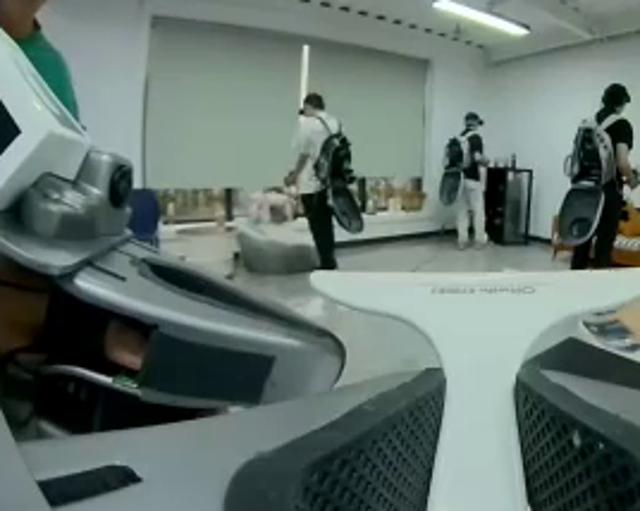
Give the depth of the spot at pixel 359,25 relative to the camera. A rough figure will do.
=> 386cm
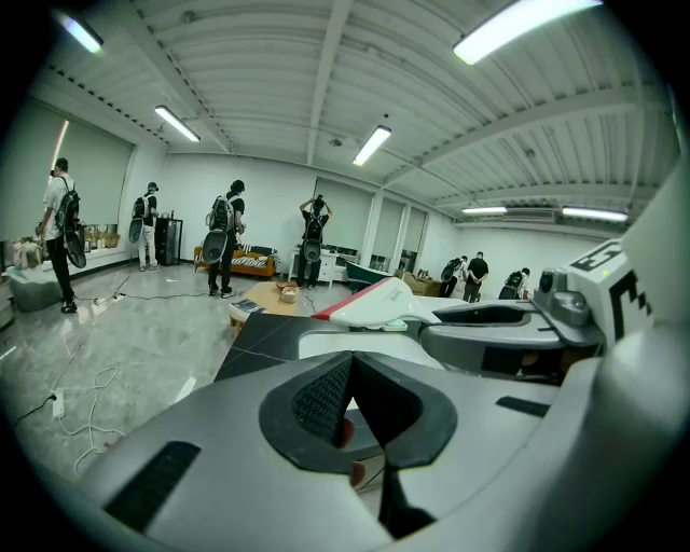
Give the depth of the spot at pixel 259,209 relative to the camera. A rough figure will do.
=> 321cm
